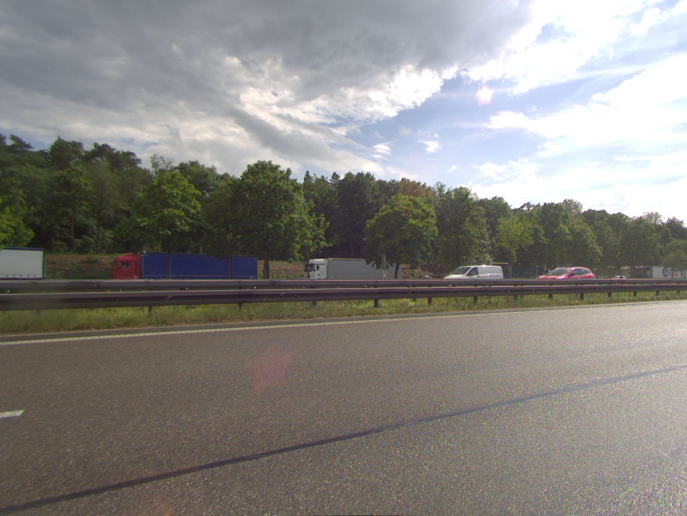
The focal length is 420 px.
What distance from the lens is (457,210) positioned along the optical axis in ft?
178

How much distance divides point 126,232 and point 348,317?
90.0ft

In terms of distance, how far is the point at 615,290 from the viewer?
19730 millimetres

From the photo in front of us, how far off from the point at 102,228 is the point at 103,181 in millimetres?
11652

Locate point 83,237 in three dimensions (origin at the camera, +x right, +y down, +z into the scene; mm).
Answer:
(-40225, -3059, 67761)

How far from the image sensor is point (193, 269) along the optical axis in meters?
51.7

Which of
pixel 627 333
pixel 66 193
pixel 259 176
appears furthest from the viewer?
pixel 66 193

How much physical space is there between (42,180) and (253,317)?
65779mm

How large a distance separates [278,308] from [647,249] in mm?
83866

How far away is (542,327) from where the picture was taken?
9485 millimetres

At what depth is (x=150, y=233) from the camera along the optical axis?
36.7m

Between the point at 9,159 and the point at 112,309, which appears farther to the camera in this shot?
the point at 9,159

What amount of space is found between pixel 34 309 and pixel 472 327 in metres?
8.94

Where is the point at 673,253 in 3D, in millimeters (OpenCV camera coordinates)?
(59719, -890, 73586)

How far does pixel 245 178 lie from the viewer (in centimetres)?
3654

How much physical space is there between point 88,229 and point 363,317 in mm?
71011

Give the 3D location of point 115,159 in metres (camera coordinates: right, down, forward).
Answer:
(-40.72, -16.98, 77.94)

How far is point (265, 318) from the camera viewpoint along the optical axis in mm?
10106

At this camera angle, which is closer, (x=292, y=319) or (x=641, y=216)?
(x=292, y=319)

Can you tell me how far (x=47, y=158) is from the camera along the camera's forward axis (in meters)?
74.1

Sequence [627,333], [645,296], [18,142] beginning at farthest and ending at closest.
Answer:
[18,142]
[645,296]
[627,333]

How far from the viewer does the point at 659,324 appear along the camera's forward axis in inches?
392

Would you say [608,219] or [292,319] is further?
[608,219]
